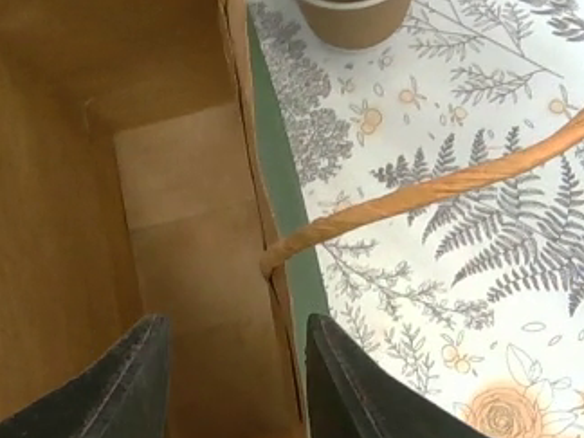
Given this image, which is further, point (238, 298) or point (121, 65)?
point (238, 298)

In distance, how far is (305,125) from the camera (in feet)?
1.478

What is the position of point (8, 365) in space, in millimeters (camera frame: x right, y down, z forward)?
(-106, 55, 256)

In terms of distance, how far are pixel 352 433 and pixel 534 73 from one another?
0.396 m

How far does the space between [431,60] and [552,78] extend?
7.2 cm

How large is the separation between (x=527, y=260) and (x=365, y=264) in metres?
0.093

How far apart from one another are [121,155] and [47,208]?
0.120 m

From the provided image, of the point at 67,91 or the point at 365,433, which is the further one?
the point at 67,91

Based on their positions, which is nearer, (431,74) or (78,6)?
(78,6)

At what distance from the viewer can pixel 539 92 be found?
43.8 cm

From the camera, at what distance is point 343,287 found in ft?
1.413

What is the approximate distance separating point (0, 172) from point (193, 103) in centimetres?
15.9

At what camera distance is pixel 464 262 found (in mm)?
425

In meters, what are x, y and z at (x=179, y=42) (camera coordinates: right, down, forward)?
(-0.056, -0.086, 0.347)

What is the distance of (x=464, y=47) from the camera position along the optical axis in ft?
1.470

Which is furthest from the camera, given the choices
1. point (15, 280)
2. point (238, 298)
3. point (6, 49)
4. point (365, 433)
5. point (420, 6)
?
point (420, 6)

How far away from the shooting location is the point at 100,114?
0.405 m

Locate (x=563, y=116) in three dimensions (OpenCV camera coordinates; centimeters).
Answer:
(16.1, -6.1, 43.4)

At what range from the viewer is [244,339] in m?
0.417

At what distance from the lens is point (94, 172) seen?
1.281 feet

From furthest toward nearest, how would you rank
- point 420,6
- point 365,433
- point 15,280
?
point 420,6, point 15,280, point 365,433

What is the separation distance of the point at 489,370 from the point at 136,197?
0.765 feet

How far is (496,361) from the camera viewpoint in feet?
1.355
